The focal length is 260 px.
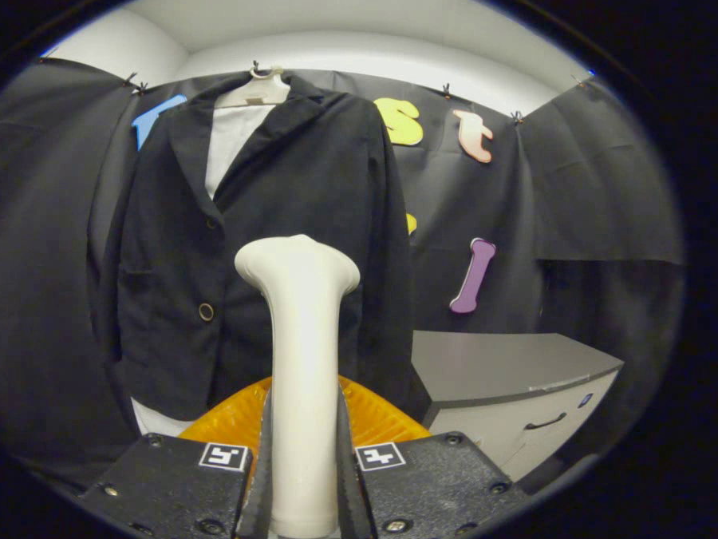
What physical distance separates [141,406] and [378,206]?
0.475m

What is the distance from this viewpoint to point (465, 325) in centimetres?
87.4

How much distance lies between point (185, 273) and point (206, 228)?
67 mm

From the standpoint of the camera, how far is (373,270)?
32.7 cm

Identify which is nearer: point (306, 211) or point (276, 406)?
point (276, 406)

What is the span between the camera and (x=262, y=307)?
0.261m

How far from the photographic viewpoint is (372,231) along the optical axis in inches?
12.54

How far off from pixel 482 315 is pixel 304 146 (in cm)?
87.9

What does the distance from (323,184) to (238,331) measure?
22.3cm

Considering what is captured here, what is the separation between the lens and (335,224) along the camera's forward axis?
29.6 cm

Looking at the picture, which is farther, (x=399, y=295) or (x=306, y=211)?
(x=399, y=295)

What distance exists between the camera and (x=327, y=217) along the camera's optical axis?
29.3cm

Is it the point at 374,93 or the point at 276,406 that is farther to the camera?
the point at 374,93

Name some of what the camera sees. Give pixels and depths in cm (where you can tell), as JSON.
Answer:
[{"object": "dark handle", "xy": [545, 422]}, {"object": "jacket", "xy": [243, 211], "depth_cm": 27.1}, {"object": "steamer", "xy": [301, 384], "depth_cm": 10.5}, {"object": "bench", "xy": [493, 368], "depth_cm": 30.8}, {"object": "pale hanger", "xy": [256, 90]}]

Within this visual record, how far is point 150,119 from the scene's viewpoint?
56.3cm

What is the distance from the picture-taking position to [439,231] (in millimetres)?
805

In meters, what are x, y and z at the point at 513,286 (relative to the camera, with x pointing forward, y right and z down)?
(0.868, 0.612, 0.067)

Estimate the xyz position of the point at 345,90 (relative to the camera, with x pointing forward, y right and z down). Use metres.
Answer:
(0.746, -0.005, -0.780)
